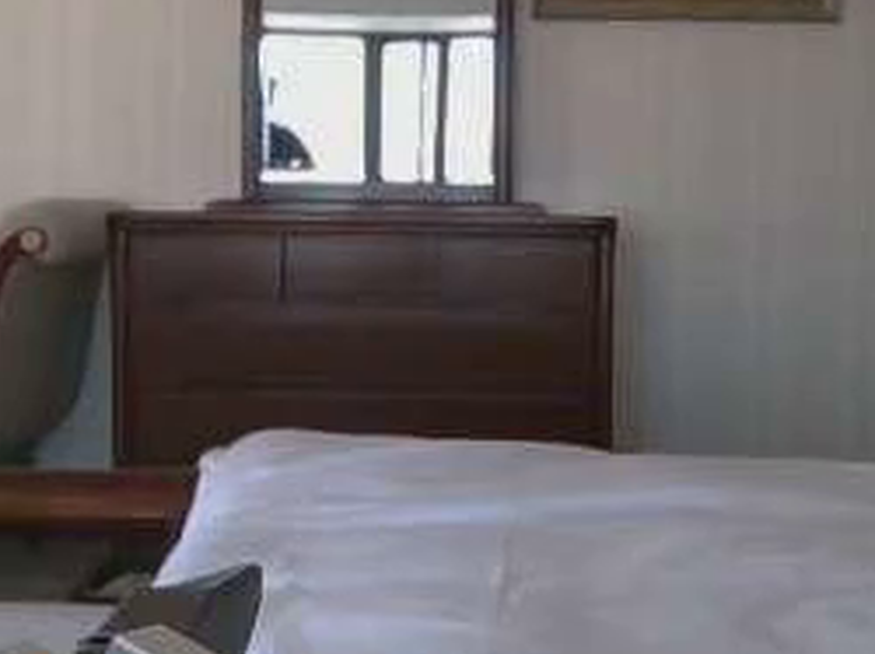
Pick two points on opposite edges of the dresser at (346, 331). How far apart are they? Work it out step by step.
True size ≈ 113.1 cm
Edges: (115, 337), (612, 326)
Size in pixels = √((612 − 115)² + (337 − 326)²) = 497 px
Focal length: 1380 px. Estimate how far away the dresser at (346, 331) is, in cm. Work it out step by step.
Depth = focal length × true size / size in pixels = 1380 × 113.1 / 497 = 314.0 cm
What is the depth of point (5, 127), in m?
3.58
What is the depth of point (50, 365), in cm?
322.9
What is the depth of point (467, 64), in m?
3.54
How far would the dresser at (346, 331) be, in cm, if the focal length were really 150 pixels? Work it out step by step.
Depth = focal length × true size / size in pixels = 150 × 113.1 / 497 = 34.1 cm
